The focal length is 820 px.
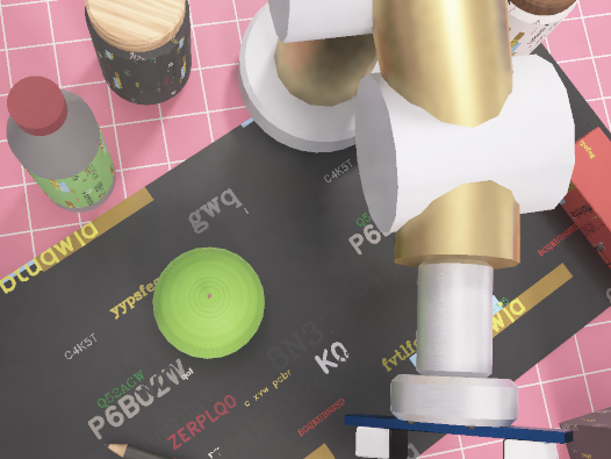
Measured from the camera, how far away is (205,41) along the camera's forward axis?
2.057 feet

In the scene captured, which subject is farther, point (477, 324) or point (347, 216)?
point (347, 216)

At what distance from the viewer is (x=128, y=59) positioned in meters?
0.523

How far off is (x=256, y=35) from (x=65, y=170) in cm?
18.7

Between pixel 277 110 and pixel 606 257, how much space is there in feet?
0.900

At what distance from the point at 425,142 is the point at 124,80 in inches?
9.33

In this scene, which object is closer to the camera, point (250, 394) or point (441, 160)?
point (441, 160)

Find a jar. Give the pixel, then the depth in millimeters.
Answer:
(139, 30), 506 millimeters

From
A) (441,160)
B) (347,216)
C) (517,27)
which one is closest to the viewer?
(441,160)

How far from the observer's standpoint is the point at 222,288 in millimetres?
522

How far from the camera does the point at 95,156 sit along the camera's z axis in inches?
19.86

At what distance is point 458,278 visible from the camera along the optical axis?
1.463ft

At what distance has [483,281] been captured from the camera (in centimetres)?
45.0

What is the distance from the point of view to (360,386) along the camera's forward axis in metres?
0.590

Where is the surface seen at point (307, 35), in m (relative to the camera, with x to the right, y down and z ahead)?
(0.001, -0.103, 0.436)

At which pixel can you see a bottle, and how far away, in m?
(59,144), 0.465 m

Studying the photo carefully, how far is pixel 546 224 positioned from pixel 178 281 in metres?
0.290

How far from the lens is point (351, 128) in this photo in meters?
0.590

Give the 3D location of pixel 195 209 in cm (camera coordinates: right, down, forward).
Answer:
(-8.1, -1.5, 60.0)
